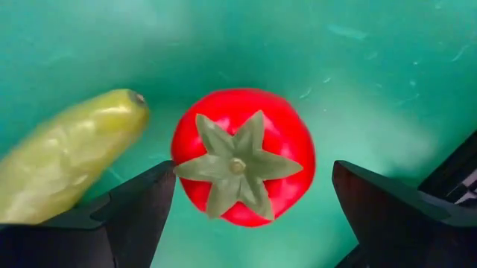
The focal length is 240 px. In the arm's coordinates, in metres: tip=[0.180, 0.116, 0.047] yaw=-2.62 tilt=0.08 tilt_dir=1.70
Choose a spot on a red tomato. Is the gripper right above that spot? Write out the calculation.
Red tomato: pixel (242, 167)
Spot straight below the gripper: (261, 173)
Error right in the image: about -0.007 m
Error up in the image: about 0.011 m
Image right, in the arm's axes = (cos(yaw), sin(yaw)) = (cos(-2.62), sin(-2.62)) = (-0.867, -0.498)
Image up, in the arm's axes = (-sin(yaw), cos(yaw)) = (0.498, -0.867)
Move = error right * image right + error up * image up = -0.007 * (-0.867, -0.498) + 0.011 * (0.498, -0.867) = (0.012, -0.006) m
Target = tip + move = (0.180, 0.116) + (0.012, -0.006) = (0.192, 0.110) m
Distance to move = sqrt(0.012^2 + (-0.006)^2) = 0.013 m
Lined up (within 0.02 m)? 0.013 < 0.02, so yes
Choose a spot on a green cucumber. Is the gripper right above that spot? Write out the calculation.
Green cucumber: pixel (67, 161)
Spot straight below the gripper: (261, 173)
Error right in the image: about -0.096 m
Error up in the image: about -0.001 m
Image right, in the arm's axes = (cos(yaw), sin(yaw)) = (cos(-2.62), sin(-2.62)) = (-0.867, -0.498)
Image up, in the arm's axes = (-sin(yaw), cos(yaw)) = (0.498, -0.867)
Move = error right * image right + error up * image up = -0.096 * (-0.867, -0.498) + (-0.001) * (0.498, -0.867) = (0.083, 0.049) m
Target = tip + move = (0.180, 0.116) + (0.083, 0.049) = (0.263, 0.165) m
Distance to move = sqrt(0.083^2 + 0.049^2) = 0.096 m
Lined up (within 0.02 m)? 0.096 >= 0.02, so no
